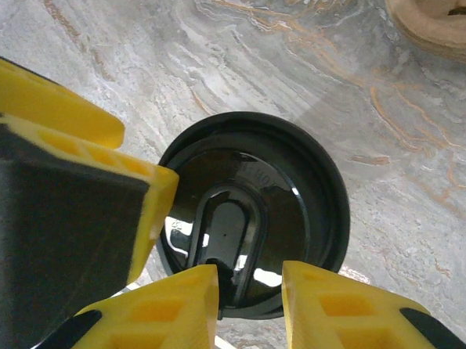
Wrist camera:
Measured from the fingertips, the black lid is 1 in away.
